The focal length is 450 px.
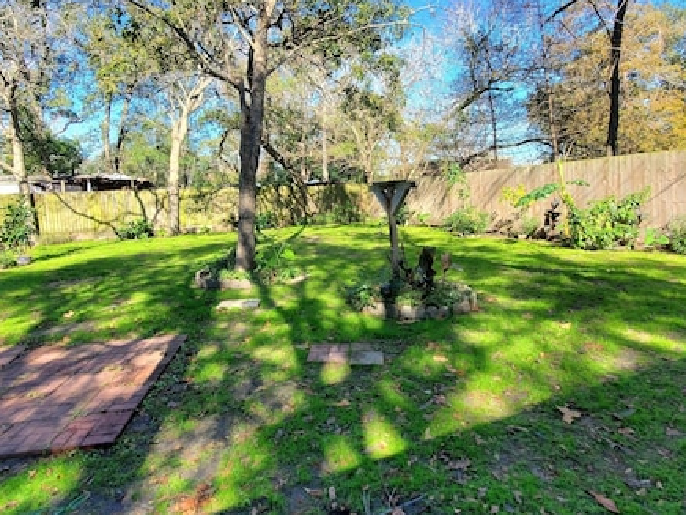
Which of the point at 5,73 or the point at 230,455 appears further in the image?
the point at 5,73

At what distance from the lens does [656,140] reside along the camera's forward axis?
17.3m

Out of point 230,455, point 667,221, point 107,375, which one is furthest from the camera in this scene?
point 667,221

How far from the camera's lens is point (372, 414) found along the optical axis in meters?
2.77

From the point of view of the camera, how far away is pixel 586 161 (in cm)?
889

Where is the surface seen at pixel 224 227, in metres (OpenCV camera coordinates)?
(-4.27, -1.13, 15.80)

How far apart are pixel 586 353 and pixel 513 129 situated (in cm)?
1678

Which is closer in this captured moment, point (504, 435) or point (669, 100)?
point (504, 435)

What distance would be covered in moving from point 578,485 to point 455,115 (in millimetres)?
16614

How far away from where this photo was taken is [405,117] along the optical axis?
1750 centimetres

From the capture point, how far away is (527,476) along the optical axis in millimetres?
2206

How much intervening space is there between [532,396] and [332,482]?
1.46 metres

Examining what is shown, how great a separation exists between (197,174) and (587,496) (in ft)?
84.1

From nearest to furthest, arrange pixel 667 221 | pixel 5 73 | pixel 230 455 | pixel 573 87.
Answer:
pixel 230 455
pixel 667 221
pixel 5 73
pixel 573 87

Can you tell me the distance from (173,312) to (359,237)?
687 centimetres

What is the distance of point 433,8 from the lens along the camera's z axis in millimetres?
6876

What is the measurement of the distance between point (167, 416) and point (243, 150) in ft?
13.2

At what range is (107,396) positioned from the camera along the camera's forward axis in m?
3.09

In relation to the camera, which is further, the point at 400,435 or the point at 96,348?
the point at 96,348

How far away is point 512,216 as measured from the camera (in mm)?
10695

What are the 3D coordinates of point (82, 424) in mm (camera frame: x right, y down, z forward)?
(-1544, 968, 2708)

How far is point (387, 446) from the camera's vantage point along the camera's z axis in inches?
96.9

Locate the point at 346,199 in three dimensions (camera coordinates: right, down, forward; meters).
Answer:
(0.11, -2.30, 16.99)
